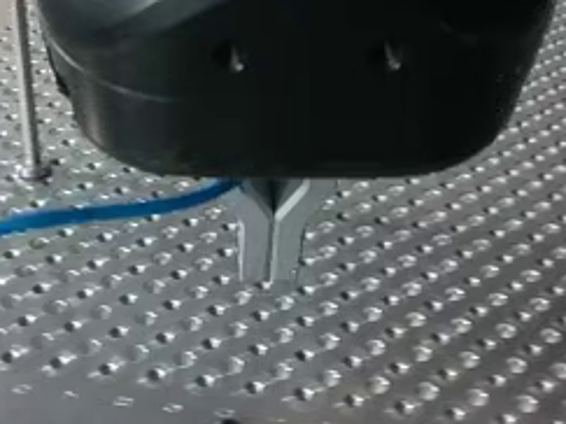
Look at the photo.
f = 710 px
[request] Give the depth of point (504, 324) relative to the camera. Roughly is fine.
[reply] approximately 336 mm
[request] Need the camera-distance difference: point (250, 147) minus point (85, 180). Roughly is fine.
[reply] approximately -289 mm
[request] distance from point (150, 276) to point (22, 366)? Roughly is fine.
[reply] approximately 74 mm
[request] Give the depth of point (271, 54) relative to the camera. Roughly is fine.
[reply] approximately 80 mm
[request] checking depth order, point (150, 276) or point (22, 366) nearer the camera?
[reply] point (22, 366)
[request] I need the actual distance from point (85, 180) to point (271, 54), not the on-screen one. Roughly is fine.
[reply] approximately 318 mm
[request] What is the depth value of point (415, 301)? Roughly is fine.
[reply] approximately 339 mm
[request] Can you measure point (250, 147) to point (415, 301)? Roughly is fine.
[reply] approximately 262 mm
